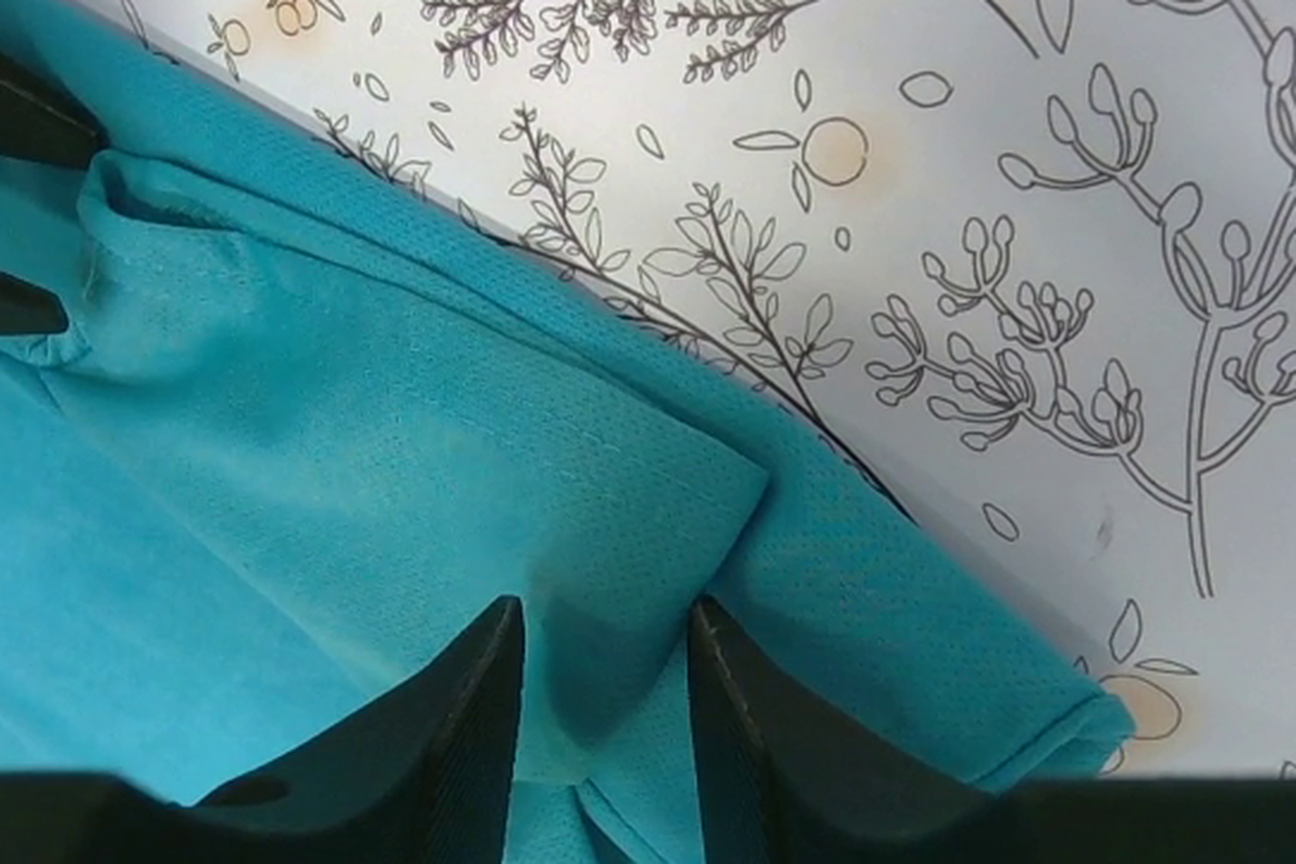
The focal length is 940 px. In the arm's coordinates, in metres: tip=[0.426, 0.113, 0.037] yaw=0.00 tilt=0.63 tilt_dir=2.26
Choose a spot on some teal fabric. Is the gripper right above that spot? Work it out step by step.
Teal fabric: pixel (110, 614)
Spot straight below the gripper: (613, 604)
Gap right in the image ≈ -0.157 m
Gap up in the image ≈ -0.051 m
Image right, in the arm's axes = (cos(yaw), sin(yaw)) = (cos(0.00), sin(0.00)) = (1.000, 0.000)
Image up, in the arm's axes = (-sin(yaw), cos(yaw)) = (0.000, 1.000)
Move = gap right × image right + gap up × image up = -0.157 × (1.000, 0.000) + (-0.051) × (0.000, 1.000) = (-0.157, -0.051) m
New position = tip + move = (0.426, 0.113) + (-0.157, -0.051) = (0.269, 0.062) m
Distance to move = √((-0.157)² + (-0.051)²) = 0.165 m
Lined up (within 0.02 m)? 0.165 ≥ 0.02, so no
